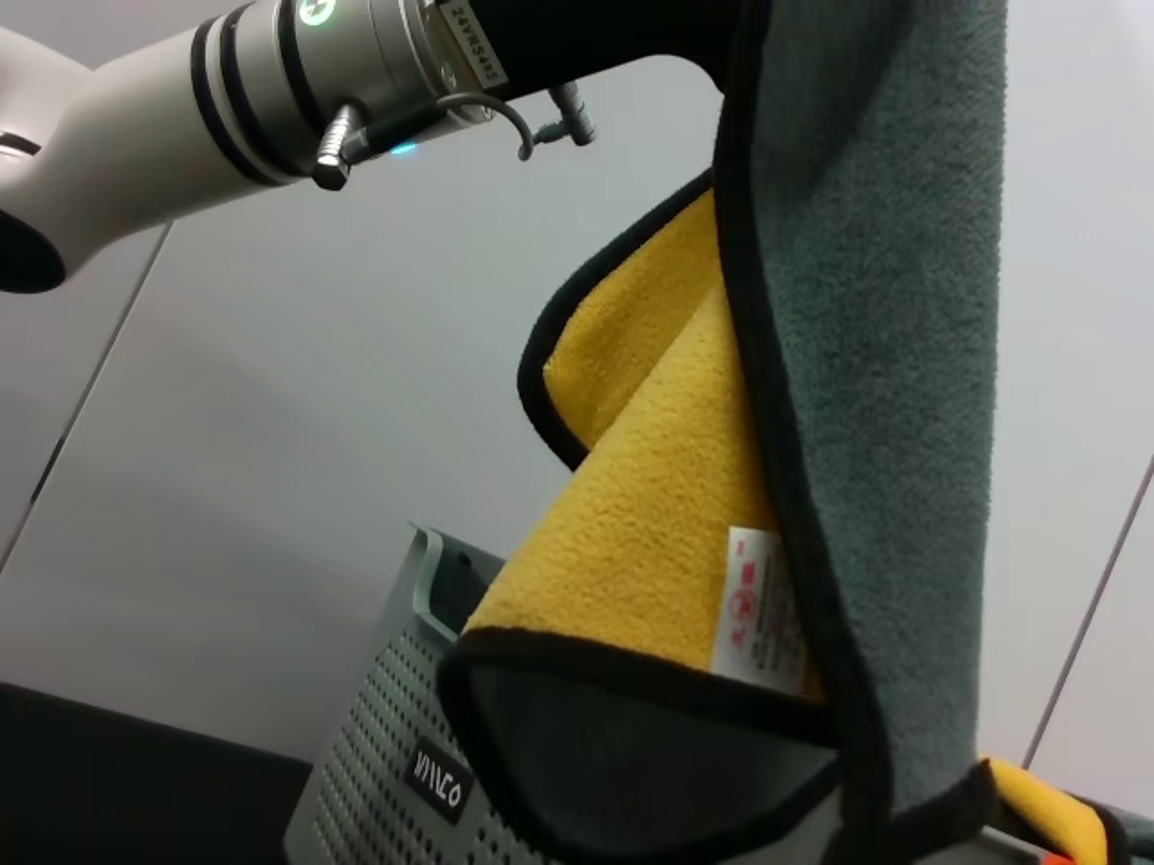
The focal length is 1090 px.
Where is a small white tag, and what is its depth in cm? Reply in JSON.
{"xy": [756, 604], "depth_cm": 19.8}
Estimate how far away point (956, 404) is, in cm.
20.8
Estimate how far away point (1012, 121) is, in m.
0.746
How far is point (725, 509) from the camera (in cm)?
20.3
